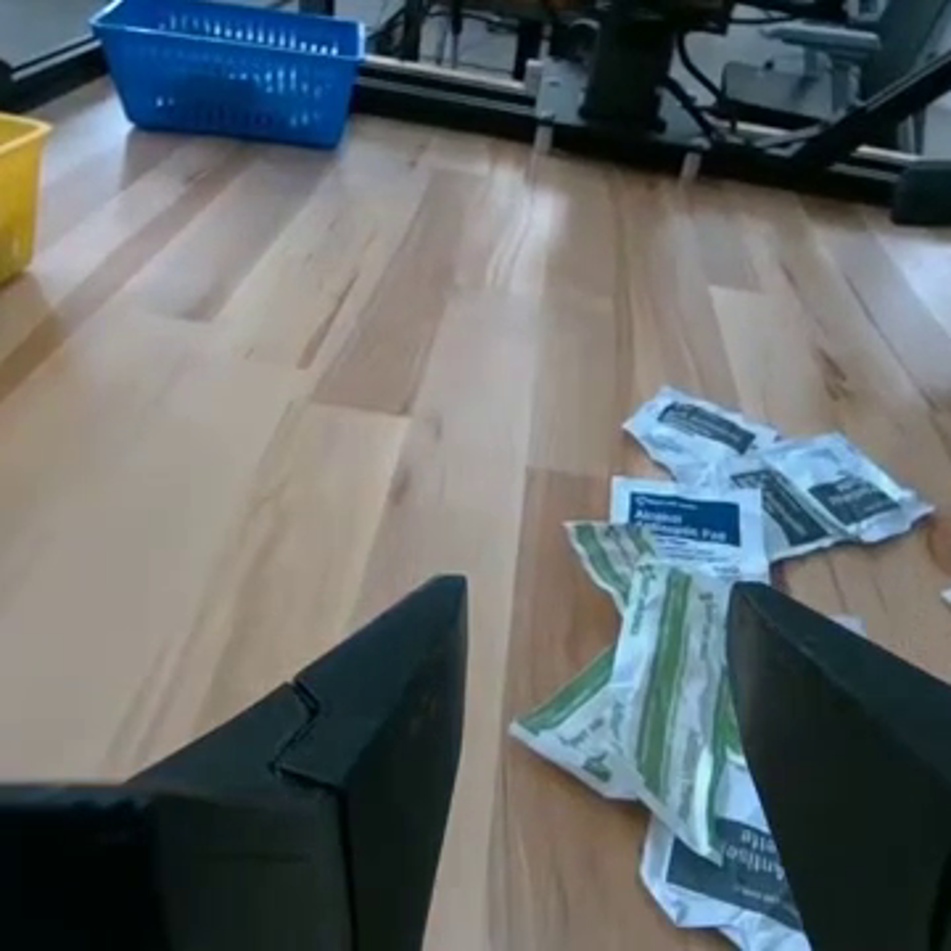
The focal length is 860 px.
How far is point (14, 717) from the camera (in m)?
0.20
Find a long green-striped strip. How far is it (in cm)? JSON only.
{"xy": [672, 622], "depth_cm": 24.2}
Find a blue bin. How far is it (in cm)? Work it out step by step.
Pixel: (225, 70)
Opposite edges: (105, 57), (352, 83)
Span in pixels = √((352 - 105)² + (83 - 57)²) = 248 px
Actual span ≈ 14.1 cm
Depth = focal length × actual span / span in pixels = 860 × 14.1 / 248 = 48.9 cm
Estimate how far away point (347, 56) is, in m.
0.52
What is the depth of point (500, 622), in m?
0.24
